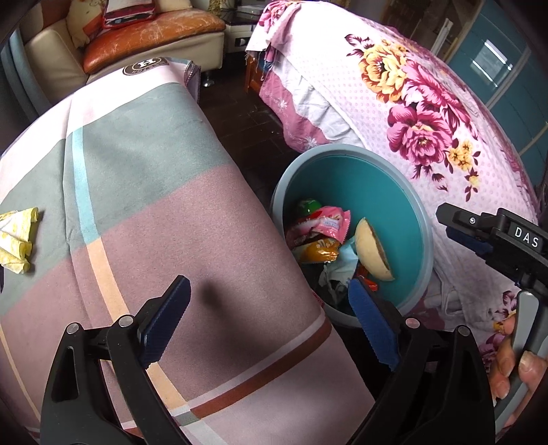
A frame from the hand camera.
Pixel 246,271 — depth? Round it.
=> Roughly 13 centimetres.
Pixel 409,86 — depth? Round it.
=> Roughly 24 centimetres.
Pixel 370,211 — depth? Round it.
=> Roughly 34 centimetres.
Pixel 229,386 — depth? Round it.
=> Roughly 10 centimetres.
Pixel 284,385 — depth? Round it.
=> Roughly 11 centimetres.
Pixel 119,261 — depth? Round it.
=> Roughly 12 centimetres.
